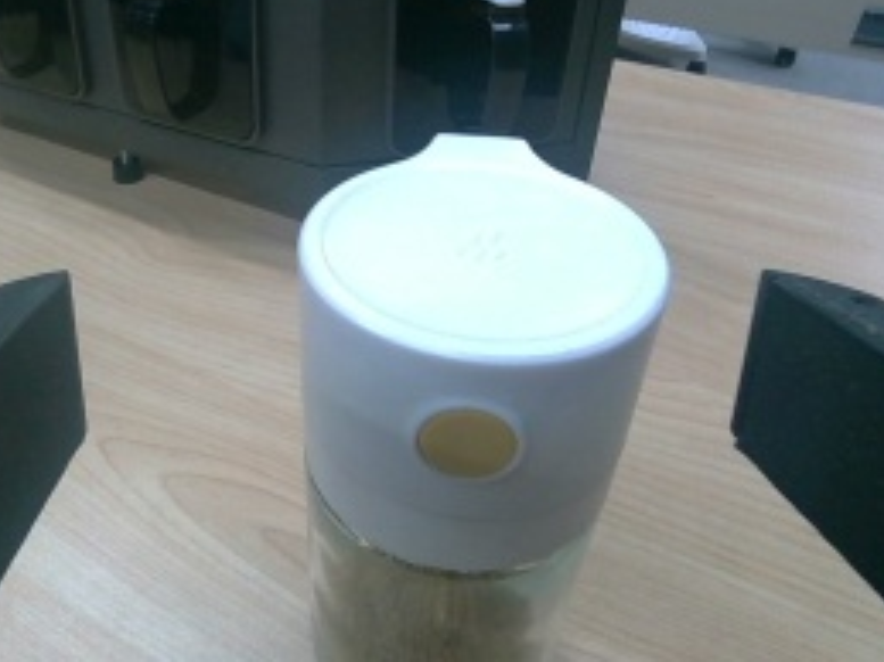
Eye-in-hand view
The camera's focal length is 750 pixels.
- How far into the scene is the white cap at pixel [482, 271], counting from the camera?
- Roughly 113 mm
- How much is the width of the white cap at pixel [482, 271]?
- Roughly 50 mm
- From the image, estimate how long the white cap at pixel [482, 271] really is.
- Roughly 79 mm
